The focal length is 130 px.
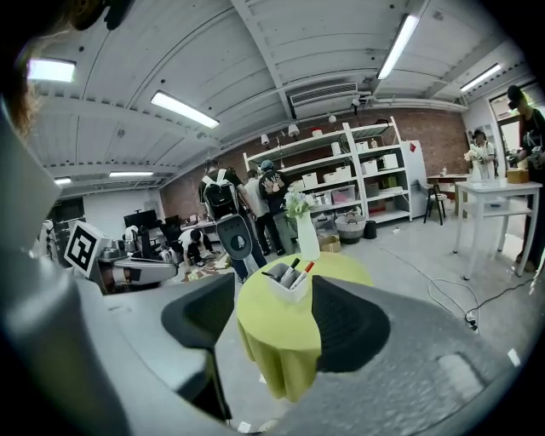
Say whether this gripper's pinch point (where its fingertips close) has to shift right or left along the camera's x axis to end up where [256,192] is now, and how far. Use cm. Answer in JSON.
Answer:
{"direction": "left", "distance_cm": 25.3}

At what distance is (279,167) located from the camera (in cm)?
264.9

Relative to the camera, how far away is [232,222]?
1247mm

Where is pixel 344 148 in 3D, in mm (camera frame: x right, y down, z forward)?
(1381, -1294, 2184)

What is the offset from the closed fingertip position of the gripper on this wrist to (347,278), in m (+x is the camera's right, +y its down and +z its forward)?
(0.268, 0.171, 0.287)

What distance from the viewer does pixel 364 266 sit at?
4.064 ft

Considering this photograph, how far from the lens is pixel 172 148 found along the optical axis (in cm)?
244.6

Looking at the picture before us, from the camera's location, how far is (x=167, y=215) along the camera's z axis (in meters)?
4.206

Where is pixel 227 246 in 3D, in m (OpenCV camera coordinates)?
(-0.464, 0.322, 1.242)

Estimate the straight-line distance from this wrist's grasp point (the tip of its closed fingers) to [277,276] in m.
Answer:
0.374

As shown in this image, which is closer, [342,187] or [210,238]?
[342,187]

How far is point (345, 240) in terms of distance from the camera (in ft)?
5.996

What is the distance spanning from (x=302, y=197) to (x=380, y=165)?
236.0 cm

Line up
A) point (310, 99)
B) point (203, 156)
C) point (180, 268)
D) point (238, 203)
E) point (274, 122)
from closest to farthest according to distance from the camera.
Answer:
point (238, 203)
point (310, 99)
point (180, 268)
point (274, 122)
point (203, 156)

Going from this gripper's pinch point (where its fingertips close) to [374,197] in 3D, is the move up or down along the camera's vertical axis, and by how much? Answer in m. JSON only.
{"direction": "up", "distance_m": 0.334}

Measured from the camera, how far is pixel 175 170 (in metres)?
3.564

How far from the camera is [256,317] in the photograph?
32.6 cm

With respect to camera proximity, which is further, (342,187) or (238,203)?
(342,187)

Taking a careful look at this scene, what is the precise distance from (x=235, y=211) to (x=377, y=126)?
260.8 centimetres

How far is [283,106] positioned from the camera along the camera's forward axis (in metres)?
2.016

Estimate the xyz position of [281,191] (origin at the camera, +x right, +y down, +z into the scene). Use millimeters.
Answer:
(101, -311, 1684)

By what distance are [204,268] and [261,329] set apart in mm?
2272

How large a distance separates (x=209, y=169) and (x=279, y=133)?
1982mm

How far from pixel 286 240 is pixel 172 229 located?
2834 mm

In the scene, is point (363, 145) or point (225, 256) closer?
point (363, 145)

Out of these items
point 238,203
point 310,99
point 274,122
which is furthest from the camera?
point 274,122

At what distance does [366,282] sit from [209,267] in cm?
239.7
